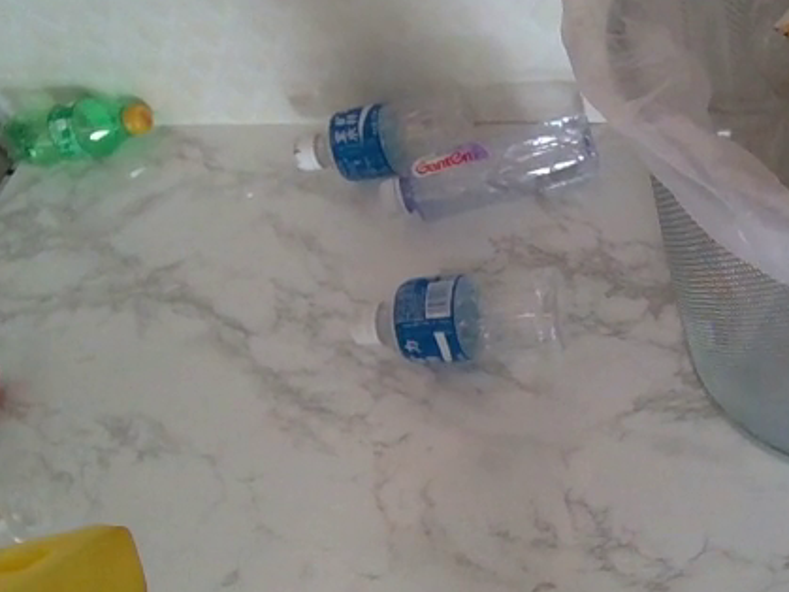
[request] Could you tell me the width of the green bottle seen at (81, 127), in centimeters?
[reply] 6
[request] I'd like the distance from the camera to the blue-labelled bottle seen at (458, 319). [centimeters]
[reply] 52
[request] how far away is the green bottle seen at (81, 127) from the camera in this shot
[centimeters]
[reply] 76
